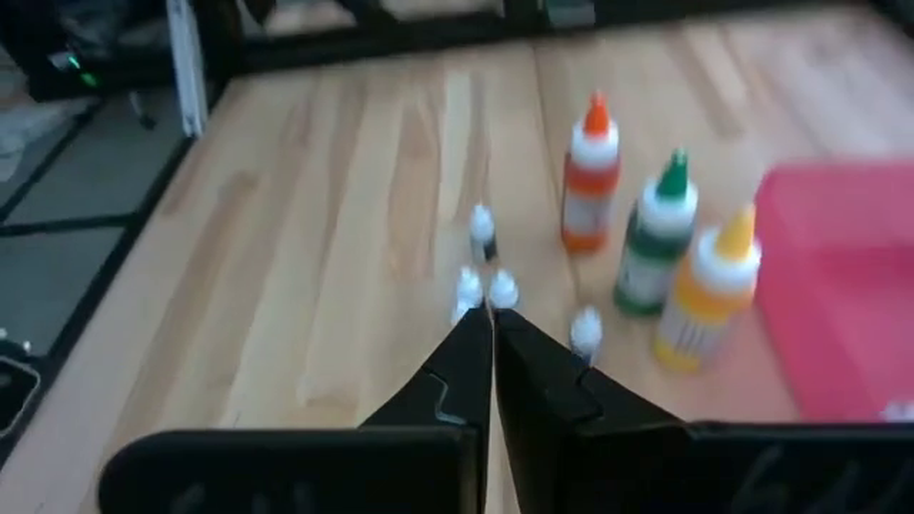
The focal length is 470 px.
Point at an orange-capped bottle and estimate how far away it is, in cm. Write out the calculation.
Position in the image: (591, 157)
Endpoints: (564, 171), (618, 174)
Size in pixels = sqrt((618 - 564)^2 + (174 - 171)^2) = 54 px
Physical size: about 3.3 cm
Depth = focal length * physical size / size in pixels = 470 * 3.3 / 54 = 28.7 cm
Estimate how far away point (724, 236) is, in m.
0.204
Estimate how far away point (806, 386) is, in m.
0.244
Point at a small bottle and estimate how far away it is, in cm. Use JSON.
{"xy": [711, 291], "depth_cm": 21.6}
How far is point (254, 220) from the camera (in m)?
0.410
